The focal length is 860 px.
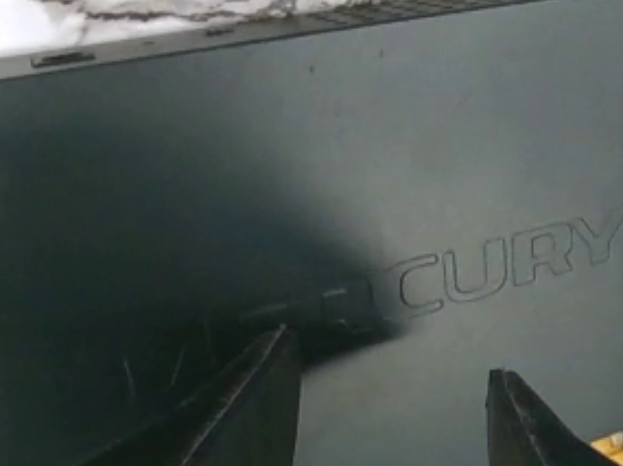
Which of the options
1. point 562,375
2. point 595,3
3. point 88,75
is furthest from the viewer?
point 562,375

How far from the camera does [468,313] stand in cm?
16.4

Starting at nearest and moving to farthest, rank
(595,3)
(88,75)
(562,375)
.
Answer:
1. (88,75)
2. (595,3)
3. (562,375)

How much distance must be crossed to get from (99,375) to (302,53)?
6.2cm

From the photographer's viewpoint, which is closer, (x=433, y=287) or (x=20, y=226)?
(x=20, y=226)

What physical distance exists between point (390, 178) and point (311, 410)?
46mm

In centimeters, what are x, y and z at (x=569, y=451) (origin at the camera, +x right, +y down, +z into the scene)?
(3.0, 2.6, 9.6)

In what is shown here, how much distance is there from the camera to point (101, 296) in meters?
0.141

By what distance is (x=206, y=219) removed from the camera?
0.143m

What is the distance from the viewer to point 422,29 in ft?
0.473

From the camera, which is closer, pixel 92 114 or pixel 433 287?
pixel 92 114

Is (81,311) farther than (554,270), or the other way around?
(554,270)

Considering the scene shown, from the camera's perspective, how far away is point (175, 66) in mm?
134

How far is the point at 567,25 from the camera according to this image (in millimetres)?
152

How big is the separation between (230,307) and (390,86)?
46 millimetres

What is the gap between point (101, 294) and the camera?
0.141m

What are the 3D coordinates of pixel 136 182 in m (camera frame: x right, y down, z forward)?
(-0.027, -0.008, 0.137)

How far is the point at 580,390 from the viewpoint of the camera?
0.589ft

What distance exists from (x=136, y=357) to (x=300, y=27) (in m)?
0.061

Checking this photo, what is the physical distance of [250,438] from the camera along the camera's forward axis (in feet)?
0.365

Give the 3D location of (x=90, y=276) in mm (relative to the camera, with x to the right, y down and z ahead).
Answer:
(-34, 7, 139)

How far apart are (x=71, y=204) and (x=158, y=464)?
5.0cm

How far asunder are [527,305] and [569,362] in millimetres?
19
